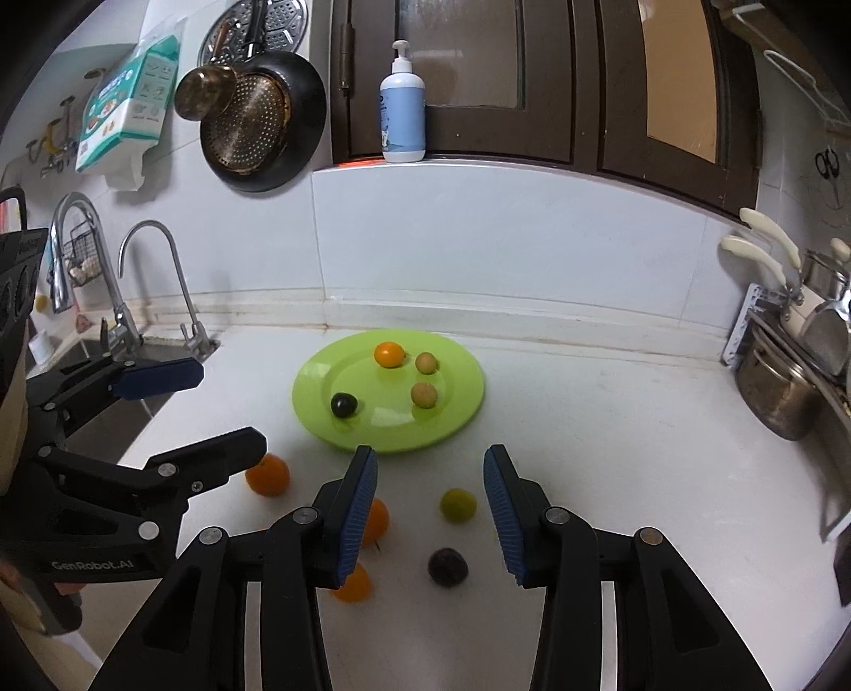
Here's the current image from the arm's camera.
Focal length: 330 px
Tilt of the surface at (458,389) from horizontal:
19°
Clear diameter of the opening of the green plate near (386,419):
0.197 metres
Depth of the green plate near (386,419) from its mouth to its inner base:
0.016 metres
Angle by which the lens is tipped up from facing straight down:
58°
